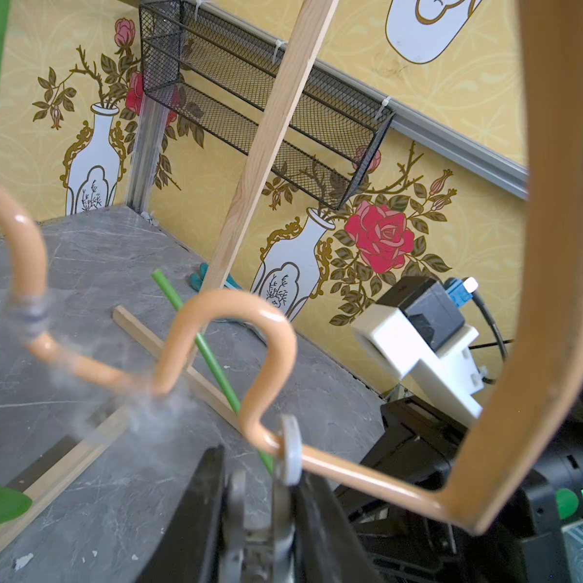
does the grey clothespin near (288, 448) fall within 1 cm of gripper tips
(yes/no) no
